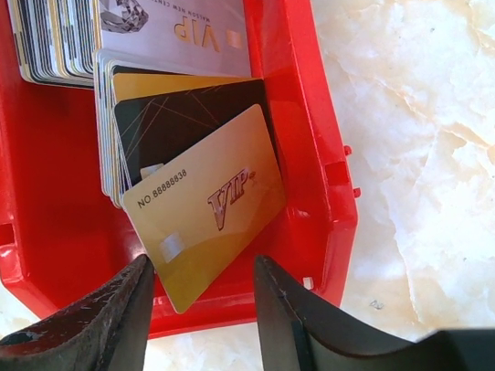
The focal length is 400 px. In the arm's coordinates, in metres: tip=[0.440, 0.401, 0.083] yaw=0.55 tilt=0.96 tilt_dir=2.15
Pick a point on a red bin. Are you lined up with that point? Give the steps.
Red bin: at (66, 239)
Spot straight below the gripper: (205, 262)
Offset right in the image ~ -0.056 m
Offset up in the image ~ 0.008 m
Image right, in the arm's axes = (cos(yaw), sin(yaw)) = (cos(0.55), sin(0.55)) = (0.853, 0.523)
Image up, in the arm's axes = (-sin(yaw), cos(yaw)) = (-0.523, 0.853)
Move = offset right * image right + offset up * image up = -0.056 * (0.853, 0.523) + 0.008 * (-0.523, 0.853) = (-0.052, -0.022) m
New position = tip + move = (0.440, 0.401) + (-0.052, -0.022) = (0.388, 0.379) m
Distance to move = sqrt((-0.052)**2 + (-0.022)**2) = 0.056 m
Lined up (within 0.02 m)? 0.056 >= 0.02, so no
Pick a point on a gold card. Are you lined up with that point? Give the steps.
Gold card: at (203, 205)
Spot straight below the gripper: (205, 262)
Offset right in the image ~ -0.002 m
Offset up in the image ~ 0.022 m
Image right, in the arm's axes = (cos(yaw), sin(yaw)) = (cos(0.55), sin(0.55)) = (0.853, 0.523)
Image up, in the arm's axes = (-sin(yaw), cos(yaw)) = (-0.523, 0.853)
Move = offset right * image right + offset up * image up = -0.002 * (0.853, 0.523) + 0.022 * (-0.523, 0.853) = (-0.013, 0.018) m
New position = tip + move = (0.440, 0.401) + (-0.013, 0.018) = (0.427, 0.419) m
Distance to move = sqrt((-0.013)**2 + 0.018**2) = 0.022 m
Lined up (within 0.02 m)? 0.022 >= 0.02, so no
